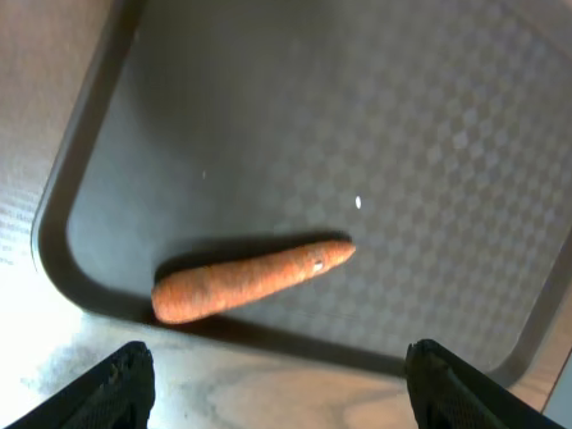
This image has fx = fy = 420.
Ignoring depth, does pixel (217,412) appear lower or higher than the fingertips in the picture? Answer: lower
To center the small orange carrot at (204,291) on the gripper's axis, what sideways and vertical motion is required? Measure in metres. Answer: left: 0.040 m / down: 0.066 m
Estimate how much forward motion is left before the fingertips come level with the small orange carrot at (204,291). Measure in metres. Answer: 0.117 m
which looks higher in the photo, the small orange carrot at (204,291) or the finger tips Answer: the small orange carrot at (204,291)
